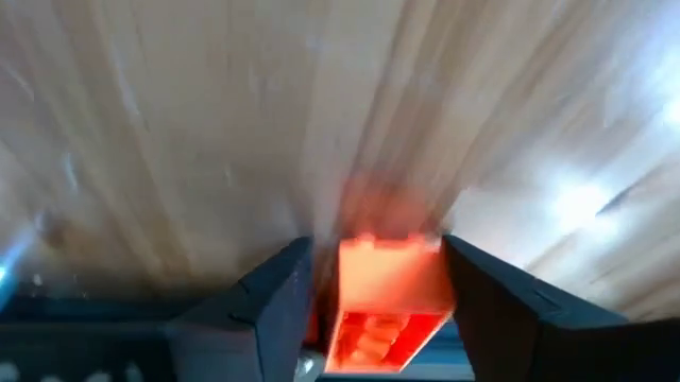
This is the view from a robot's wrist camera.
The surface at 443,50 is at a depth of 63 mm.
In this photo, of the surface at 56,68 and the red-orange block located at 387,297, the more distant one is the red-orange block located at 387,297.
Along the camera's viewing axis, the surface at 107,116 is 71 mm out.
Looking through the camera, the surface at 341,91 is about 69 mm away.
In camera coordinates, the surface at 157,166 has a depth of 83 mm.
The surface at 91,189 lies at roughly 88 mm from the camera.
The distance from the camera to the surface at 321,91 is 69 mm.
